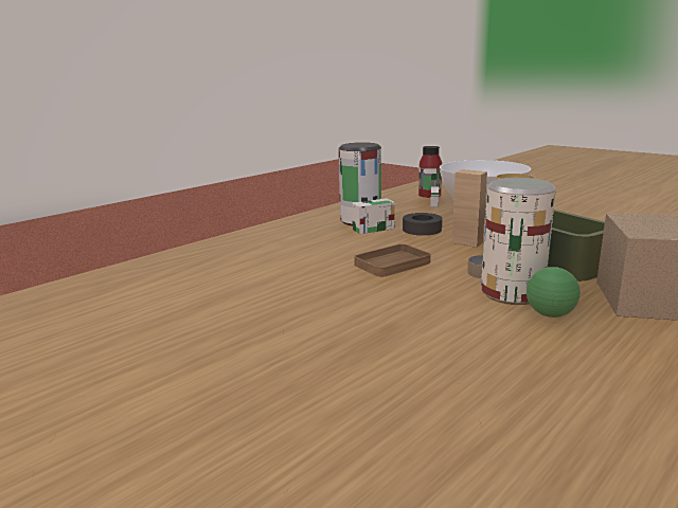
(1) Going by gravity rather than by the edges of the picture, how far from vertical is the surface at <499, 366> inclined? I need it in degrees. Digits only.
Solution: 90
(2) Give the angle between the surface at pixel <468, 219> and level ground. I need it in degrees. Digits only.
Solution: 90
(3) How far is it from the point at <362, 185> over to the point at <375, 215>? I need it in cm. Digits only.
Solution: 5.1
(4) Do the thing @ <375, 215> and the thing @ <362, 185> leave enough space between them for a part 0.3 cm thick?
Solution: yes
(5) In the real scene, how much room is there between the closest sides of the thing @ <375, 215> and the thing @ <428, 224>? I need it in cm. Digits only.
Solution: 1.2
